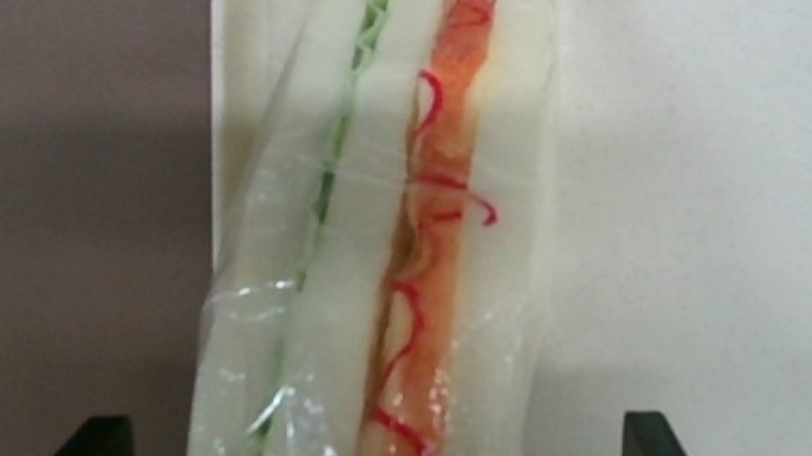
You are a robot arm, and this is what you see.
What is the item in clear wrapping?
It is a sandwich made with white bread.

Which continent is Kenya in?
Kenya is in Africa.

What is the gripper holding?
Nothing

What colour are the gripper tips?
Black

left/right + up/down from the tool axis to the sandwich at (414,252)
left 0.000 metres, then up 0.039 metres

